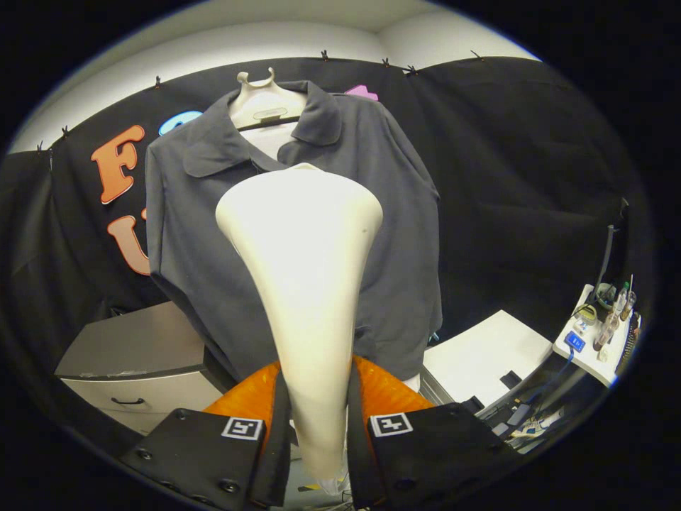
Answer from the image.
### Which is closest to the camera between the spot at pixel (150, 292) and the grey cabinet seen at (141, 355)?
The grey cabinet seen at (141, 355)

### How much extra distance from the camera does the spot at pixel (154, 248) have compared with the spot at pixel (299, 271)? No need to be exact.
0.12 m

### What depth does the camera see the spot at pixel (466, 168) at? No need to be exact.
1.02 m

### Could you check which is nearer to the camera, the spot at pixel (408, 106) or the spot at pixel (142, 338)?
The spot at pixel (142, 338)

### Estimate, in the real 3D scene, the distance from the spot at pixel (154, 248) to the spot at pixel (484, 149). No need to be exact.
1.37 m

